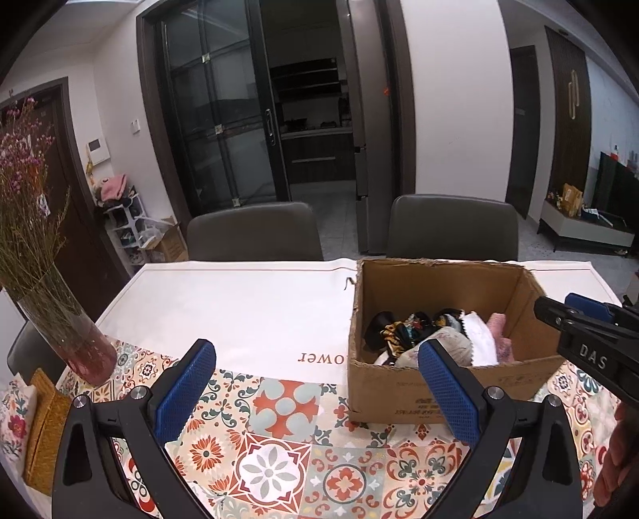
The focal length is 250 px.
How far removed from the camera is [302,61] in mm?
2270

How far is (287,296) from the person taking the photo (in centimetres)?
48.2

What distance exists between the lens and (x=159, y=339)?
1.355 feet

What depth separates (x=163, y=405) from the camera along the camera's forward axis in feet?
0.20

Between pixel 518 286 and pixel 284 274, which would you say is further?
pixel 284 274

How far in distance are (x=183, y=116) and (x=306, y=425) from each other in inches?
67.56

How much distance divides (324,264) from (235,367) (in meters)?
0.29

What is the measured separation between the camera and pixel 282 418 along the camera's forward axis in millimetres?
285

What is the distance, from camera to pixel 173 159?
1341 millimetres

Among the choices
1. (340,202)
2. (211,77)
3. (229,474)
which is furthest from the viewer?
(340,202)

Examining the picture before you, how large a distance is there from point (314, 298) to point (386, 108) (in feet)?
4.06

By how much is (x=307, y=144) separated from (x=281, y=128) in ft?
1.65

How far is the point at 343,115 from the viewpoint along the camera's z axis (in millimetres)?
2821

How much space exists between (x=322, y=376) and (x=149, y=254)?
5.649 ft

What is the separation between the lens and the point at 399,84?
0.87 metres

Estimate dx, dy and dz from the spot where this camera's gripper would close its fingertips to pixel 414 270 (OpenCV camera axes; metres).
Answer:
(0.119, -0.037, 0.151)

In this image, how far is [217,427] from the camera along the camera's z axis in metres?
0.27

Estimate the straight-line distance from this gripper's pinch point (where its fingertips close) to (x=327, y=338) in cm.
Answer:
26.8

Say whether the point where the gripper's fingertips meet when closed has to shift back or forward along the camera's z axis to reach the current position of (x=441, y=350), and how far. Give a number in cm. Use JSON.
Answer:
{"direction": "back", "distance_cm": 3.5}

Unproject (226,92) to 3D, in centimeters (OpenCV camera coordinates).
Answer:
(-52.5, -104.3, 107.2)

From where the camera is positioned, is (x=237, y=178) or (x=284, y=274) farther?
(x=237, y=178)

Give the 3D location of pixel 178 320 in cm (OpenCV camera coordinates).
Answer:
(-29.2, 10.4, 45.5)

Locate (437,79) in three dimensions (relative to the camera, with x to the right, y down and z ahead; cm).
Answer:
(58.1, -92.6, 80.2)

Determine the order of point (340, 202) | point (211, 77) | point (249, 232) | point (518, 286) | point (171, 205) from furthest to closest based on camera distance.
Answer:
point (340, 202) → point (171, 205) → point (211, 77) → point (249, 232) → point (518, 286)

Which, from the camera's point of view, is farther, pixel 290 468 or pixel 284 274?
pixel 284 274

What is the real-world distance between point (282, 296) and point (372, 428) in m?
0.30

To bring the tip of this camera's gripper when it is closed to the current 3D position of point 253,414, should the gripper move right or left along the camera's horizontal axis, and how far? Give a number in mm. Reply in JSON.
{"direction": "left", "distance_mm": 87}
